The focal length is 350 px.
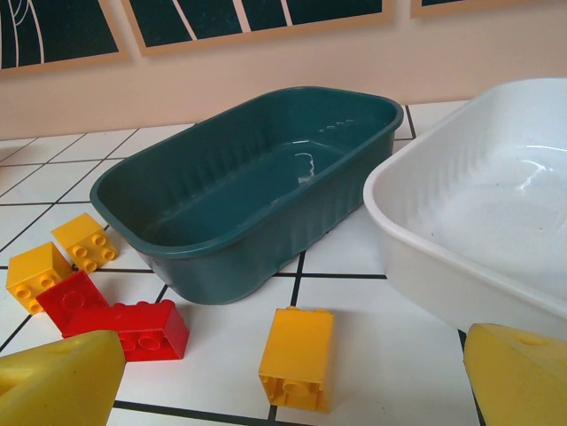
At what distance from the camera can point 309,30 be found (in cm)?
42.2

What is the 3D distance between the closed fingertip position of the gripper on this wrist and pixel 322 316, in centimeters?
9.4

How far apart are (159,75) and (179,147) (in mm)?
229

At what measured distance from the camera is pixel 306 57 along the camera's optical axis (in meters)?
0.441

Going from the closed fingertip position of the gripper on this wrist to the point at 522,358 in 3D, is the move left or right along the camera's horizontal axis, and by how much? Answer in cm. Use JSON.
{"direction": "right", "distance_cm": 4.7}

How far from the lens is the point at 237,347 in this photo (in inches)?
8.36

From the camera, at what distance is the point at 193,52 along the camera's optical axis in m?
0.463

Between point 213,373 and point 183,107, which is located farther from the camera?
point 183,107

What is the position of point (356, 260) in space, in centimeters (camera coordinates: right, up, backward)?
(5.3, -3.1, -25.3)

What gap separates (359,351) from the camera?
0.197 m

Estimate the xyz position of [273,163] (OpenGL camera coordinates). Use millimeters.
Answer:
(-11, 57, -380)

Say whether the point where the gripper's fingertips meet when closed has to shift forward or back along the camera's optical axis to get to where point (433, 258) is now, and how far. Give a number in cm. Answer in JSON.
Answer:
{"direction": "forward", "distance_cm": 7.2}

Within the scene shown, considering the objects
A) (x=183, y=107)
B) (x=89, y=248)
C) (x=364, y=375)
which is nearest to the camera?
(x=364, y=375)

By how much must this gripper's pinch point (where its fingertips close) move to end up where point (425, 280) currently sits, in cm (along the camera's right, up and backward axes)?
(7.4, 0.1, -9.3)

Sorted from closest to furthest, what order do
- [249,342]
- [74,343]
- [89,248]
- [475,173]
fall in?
[74,343] → [249,342] → [89,248] → [475,173]

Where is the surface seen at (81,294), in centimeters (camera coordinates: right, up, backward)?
(-13.5, -5.1, -23.1)

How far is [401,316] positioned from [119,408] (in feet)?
0.560

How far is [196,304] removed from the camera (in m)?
0.243

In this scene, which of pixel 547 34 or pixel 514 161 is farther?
pixel 547 34

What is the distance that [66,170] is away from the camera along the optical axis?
18.28 inches

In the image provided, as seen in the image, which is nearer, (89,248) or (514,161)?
(89,248)

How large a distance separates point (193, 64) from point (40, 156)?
0.275 meters

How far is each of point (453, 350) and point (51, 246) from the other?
29.2cm

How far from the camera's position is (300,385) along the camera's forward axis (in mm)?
163

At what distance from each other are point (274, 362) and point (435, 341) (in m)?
0.094

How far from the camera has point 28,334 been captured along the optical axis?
0.247 metres

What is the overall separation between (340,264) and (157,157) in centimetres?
18.6
